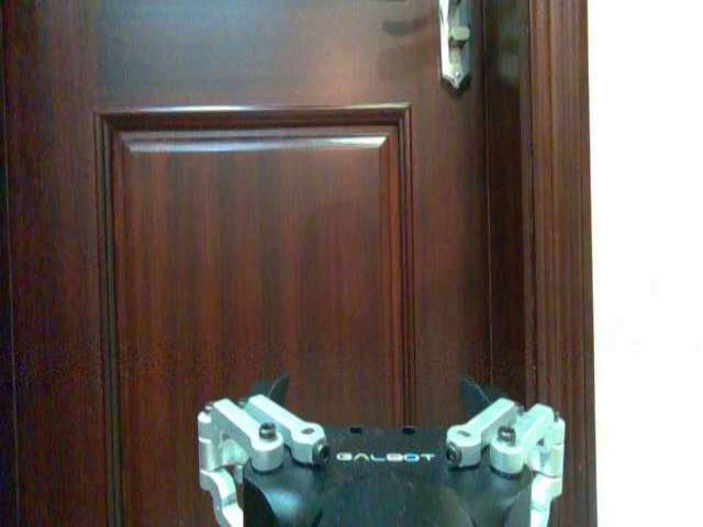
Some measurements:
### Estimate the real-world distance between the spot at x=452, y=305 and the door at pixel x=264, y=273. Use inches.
11.0 in

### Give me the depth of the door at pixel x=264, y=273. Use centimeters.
51.3 cm

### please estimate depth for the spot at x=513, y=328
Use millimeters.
469 mm

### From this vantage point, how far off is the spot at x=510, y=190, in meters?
0.470 m

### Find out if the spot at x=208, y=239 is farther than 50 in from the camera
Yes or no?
no

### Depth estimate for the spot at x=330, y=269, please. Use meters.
0.521 m

